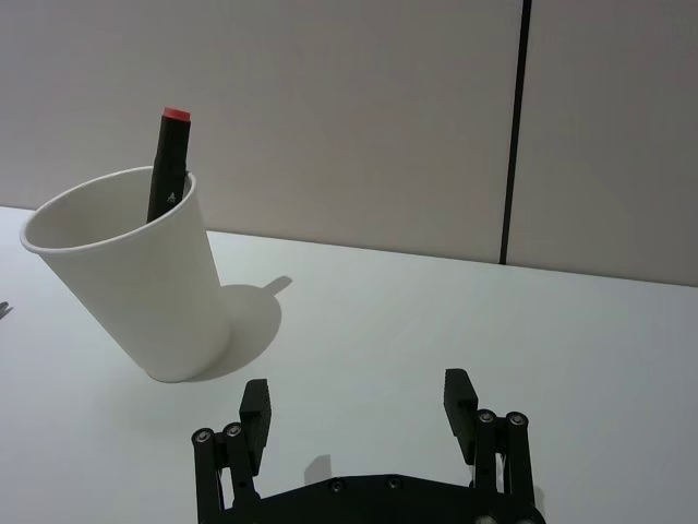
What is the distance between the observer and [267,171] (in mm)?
362

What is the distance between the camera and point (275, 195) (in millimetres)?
373

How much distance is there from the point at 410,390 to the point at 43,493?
214 mm

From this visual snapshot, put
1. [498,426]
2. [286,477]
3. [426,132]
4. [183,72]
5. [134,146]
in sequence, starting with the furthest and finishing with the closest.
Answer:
[134,146] → [183,72] → [426,132] → [286,477] → [498,426]

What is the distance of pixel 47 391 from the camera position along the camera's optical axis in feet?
0.961

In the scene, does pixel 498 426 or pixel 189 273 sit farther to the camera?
pixel 189 273

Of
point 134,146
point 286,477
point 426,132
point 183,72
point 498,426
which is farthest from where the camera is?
point 134,146

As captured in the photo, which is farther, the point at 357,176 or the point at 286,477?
the point at 357,176

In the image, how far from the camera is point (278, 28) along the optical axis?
0.277 metres

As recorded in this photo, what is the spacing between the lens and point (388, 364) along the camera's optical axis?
25.7cm

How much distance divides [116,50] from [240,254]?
0.638 feet

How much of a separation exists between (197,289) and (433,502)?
0.625ft

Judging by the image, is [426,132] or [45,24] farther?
[45,24]

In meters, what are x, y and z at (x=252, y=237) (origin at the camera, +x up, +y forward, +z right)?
(0.023, 0.388, -0.087)

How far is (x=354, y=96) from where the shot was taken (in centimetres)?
28.5

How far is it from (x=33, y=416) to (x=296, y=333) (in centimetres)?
18.0

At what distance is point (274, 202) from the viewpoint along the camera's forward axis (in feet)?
1.240

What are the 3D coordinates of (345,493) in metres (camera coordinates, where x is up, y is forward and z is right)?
(-0.060, 0.110, -0.001)

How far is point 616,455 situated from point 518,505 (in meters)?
0.130

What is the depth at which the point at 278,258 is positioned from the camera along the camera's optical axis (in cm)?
35.6

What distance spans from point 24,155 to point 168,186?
0.375m

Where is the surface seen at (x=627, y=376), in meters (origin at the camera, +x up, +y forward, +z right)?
(-0.061, 0.228, 0.149)

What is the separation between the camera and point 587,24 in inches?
8.21
